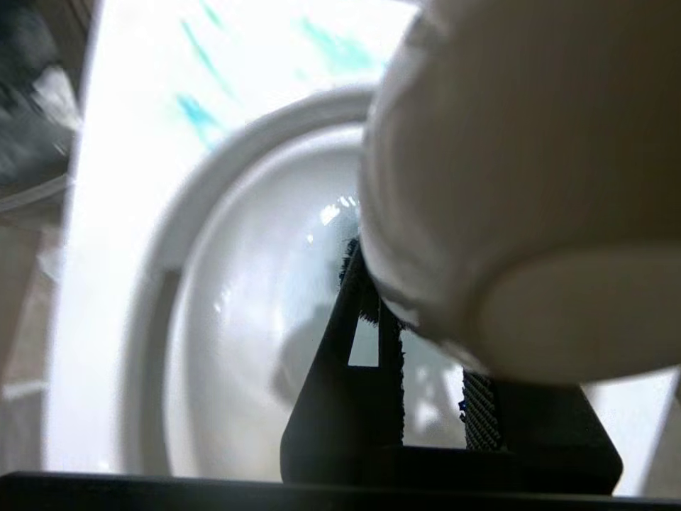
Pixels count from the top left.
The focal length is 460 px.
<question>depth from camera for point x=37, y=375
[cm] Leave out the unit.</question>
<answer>70.1</answer>
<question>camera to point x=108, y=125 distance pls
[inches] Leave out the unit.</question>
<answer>10.6</answer>
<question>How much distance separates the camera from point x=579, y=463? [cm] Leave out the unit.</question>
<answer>6.7</answer>
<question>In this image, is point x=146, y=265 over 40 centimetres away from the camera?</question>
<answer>no</answer>
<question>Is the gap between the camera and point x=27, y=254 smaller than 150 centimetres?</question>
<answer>yes</answer>
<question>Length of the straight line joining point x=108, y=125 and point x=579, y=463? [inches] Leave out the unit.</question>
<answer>11.1</answer>
